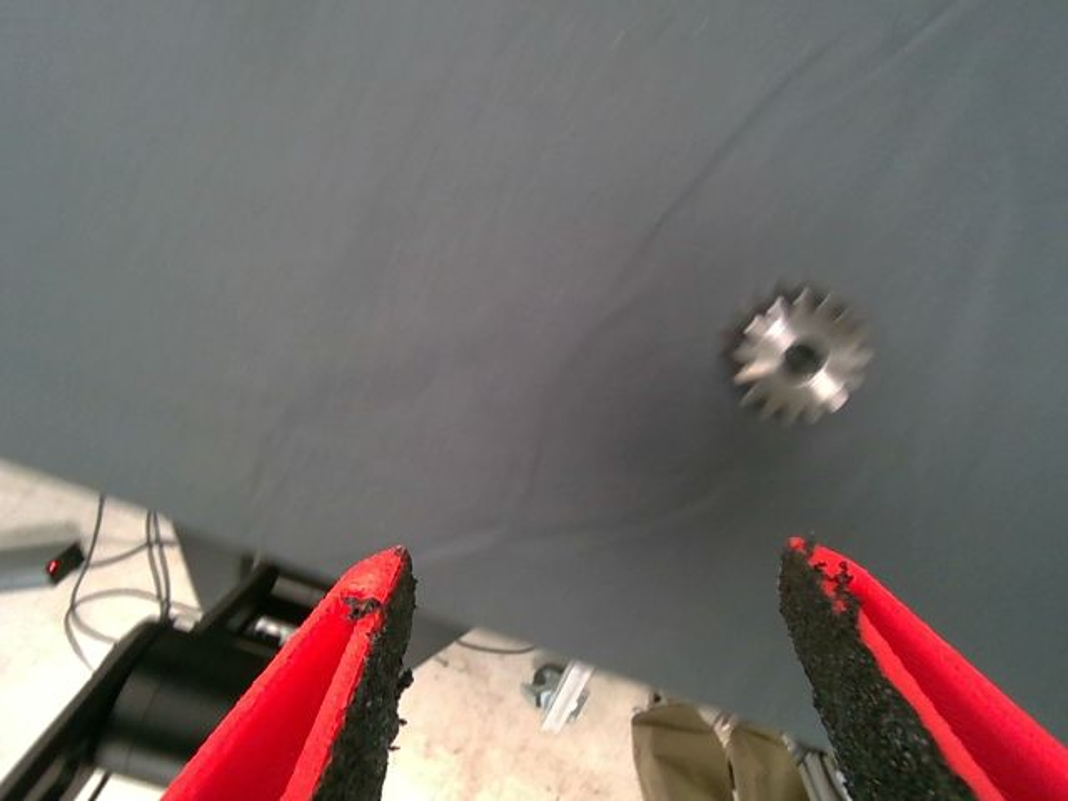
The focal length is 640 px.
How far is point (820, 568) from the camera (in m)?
0.084
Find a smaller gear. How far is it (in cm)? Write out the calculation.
Position in the image: (803, 354)
Edges: (759, 409), (842, 307)
Size in the image = sqrt((842 - 759)^2 + (409 - 307)^2) = 132 px
Real size ≈ 5.4 cm
Distance = focal length * real size / size in the image = 640 * 5.4 / 132 = 26.2 cm
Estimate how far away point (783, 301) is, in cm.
26.4
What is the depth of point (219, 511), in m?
0.301
